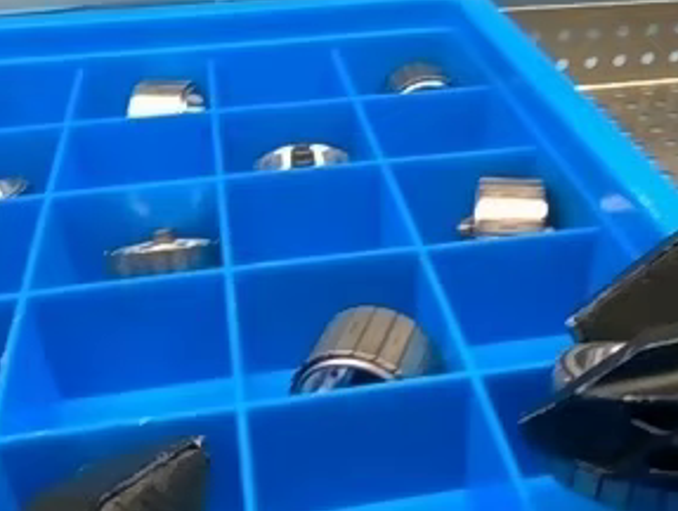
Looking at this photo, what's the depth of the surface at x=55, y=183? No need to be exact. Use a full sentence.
The surface at x=55, y=183 lies at roughly 11 in from the camera.
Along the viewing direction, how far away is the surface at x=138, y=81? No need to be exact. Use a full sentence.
The surface at x=138, y=81 has a depth from the camera of 14 in.
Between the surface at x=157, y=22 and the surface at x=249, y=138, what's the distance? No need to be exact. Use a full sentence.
Between the surface at x=157, y=22 and the surface at x=249, y=138, the distance is 3 in.
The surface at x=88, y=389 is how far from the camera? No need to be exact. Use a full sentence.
In this image, the depth of the surface at x=88, y=389 is roughly 10 in.
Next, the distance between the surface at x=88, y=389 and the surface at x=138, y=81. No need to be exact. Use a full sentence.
The surface at x=88, y=389 and the surface at x=138, y=81 sit about 6 in from each other.
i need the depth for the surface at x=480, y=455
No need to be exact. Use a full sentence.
The distance from the camera to the surface at x=480, y=455 comes out to 8 in.
